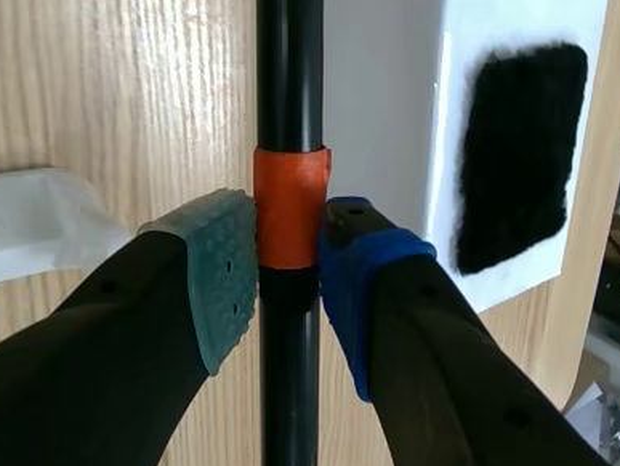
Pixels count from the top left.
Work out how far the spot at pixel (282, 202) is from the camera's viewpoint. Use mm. Around 112 millimetres
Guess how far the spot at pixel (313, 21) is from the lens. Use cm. Around 10.2 centimetres
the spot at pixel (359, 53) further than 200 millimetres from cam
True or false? True
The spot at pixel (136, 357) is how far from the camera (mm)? Around 84 millimetres
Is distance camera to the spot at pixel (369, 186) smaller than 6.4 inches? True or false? False
